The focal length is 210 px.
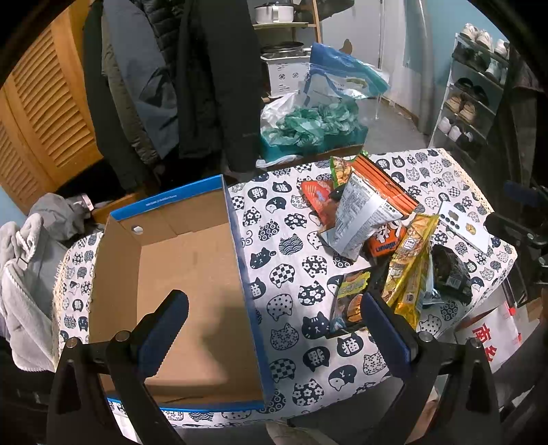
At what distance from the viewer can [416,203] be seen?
191 mm

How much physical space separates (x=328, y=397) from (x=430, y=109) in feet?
5.62

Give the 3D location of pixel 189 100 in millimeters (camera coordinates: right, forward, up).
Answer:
(-234, 476, 367)

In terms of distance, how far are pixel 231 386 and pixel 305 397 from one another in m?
0.10

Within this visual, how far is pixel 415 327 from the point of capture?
0.699 feet

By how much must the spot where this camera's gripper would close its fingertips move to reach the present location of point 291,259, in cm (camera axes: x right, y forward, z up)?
(3.0, 19.1, -1.0)

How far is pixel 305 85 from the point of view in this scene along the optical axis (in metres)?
0.51

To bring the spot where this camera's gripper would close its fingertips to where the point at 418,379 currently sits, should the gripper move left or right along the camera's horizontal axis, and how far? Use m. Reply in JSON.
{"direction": "right", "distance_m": 0.047}

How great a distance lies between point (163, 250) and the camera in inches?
14.50

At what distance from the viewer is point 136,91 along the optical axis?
36.4 centimetres

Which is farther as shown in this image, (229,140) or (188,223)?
(229,140)

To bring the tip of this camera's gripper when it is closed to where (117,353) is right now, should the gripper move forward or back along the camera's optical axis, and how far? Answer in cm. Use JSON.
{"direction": "back", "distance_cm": 8.0}

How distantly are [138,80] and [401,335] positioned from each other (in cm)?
64.4

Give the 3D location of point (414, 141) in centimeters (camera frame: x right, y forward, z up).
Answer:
(99.0, 112.2, 62.5)

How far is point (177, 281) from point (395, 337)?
0.34 meters

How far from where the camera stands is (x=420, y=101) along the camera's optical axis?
103.2 cm

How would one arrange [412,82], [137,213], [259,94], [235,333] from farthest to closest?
1. [412,82]
2. [259,94]
3. [137,213]
4. [235,333]

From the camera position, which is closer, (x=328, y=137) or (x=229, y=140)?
(x=229, y=140)

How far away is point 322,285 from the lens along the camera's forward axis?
29.6 cm

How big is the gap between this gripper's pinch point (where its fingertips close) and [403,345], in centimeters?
8.8

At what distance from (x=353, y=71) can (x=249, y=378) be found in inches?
26.44

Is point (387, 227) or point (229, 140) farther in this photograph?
point (229, 140)

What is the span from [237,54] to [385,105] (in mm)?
1708

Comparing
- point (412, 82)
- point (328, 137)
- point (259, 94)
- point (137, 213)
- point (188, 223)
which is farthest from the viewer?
point (412, 82)

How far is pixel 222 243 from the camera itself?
0.37m

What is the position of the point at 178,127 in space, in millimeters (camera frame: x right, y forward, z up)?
(-281, 531, 309)

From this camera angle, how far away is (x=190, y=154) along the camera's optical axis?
23.14 inches
